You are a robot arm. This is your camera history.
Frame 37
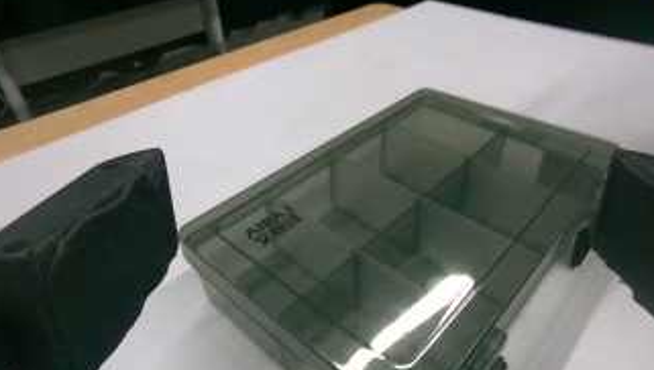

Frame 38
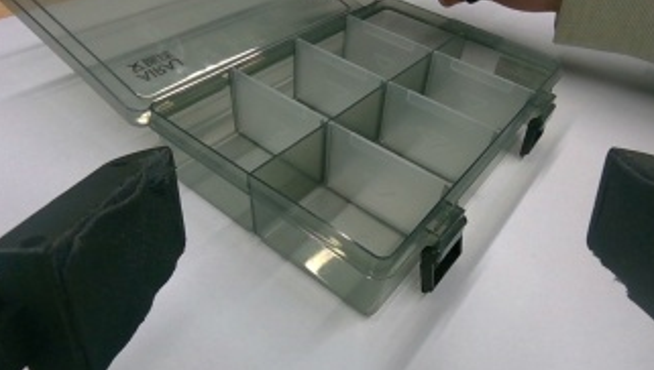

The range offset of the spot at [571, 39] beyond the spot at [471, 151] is 8.5 centimetres.
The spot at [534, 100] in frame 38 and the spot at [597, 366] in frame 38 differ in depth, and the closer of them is the spot at [597, 366] in frame 38.
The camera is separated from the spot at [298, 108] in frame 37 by 39.4 centimetres.
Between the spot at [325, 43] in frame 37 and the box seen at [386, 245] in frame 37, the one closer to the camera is the box seen at [386, 245] in frame 37.
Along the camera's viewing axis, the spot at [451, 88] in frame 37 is 41.6 centimetres out.
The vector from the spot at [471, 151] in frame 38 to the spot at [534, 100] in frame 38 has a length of 4.9 centimetres.
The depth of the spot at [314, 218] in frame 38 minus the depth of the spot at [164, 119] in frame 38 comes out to -3.8 centimetres.
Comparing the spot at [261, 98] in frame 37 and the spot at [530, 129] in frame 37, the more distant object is the spot at [261, 98] in frame 37.
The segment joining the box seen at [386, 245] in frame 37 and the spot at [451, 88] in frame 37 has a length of 25.1 centimetres.
